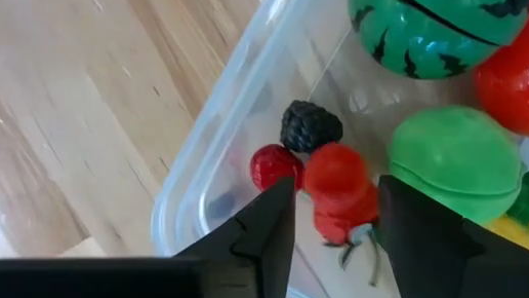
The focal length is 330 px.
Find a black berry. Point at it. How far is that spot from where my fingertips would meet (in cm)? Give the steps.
Where the fingertips would meet: pixel (344, 192), depth ≈ 11.0 cm
Black berry: pixel (312, 126), depth ≈ 13.6 cm
Ahead = object depth - fingertip depth = 13.6 - 11.0 = 2.6 cm
Right of the fingertips ≈ -1.1 cm
Down from the fingertips ≈ -2.2 cm
Distance = √(ahead² + right² + down²) = √(2.6² + (-1.1)² + (-2.2)²) = 3.6 cm
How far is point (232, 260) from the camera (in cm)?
5.5
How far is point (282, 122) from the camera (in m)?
0.145
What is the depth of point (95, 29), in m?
0.150
